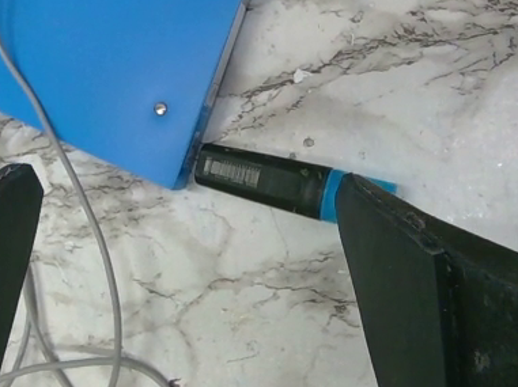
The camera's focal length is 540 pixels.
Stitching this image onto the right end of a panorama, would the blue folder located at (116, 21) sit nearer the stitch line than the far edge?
Yes
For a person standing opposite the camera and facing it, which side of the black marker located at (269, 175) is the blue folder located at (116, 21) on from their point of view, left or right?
Right
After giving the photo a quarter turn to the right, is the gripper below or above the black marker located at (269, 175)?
Above
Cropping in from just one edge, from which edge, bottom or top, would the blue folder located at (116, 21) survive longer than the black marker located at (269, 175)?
Bottom
